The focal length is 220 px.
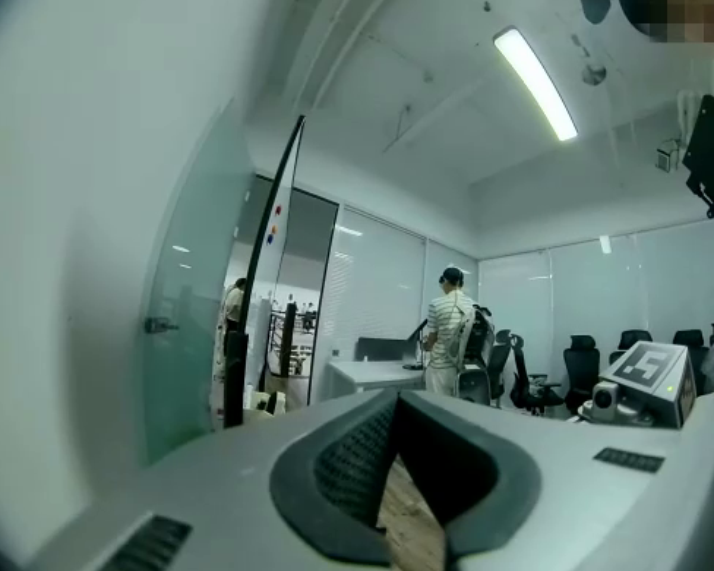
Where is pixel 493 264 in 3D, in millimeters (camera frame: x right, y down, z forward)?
(2047, -318, 2908)

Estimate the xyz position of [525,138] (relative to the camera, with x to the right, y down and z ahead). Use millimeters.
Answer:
(2033, -1860, 1923)

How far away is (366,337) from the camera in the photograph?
2222mm

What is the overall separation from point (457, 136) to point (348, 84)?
4.748ft

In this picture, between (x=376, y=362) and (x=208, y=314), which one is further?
(x=376, y=362)

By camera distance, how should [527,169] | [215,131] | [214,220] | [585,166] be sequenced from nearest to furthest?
[215,131], [214,220], [585,166], [527,169]

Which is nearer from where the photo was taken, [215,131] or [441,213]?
[215,131]

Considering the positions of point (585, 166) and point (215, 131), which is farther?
point (585, 166)

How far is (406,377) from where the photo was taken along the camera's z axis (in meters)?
1.712

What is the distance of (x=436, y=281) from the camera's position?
2.694 metres

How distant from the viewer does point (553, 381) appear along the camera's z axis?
1.936m

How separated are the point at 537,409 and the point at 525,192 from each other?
9.623 ft

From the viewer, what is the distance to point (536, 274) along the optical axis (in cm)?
233.7

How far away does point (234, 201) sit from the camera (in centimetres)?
158.3

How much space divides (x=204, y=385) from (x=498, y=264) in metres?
3.661

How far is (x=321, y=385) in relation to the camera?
198.1 centimetres

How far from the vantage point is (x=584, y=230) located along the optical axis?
1801mm

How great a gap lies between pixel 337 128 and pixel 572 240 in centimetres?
315.9

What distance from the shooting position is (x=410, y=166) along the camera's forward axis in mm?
2604

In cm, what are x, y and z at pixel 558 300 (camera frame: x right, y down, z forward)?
(246.3, 21.2, 205.1)

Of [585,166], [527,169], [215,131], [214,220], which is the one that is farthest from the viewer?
[527,169]

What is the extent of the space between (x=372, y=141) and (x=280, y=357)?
141.23 inches

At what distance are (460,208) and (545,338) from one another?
2.220 meters
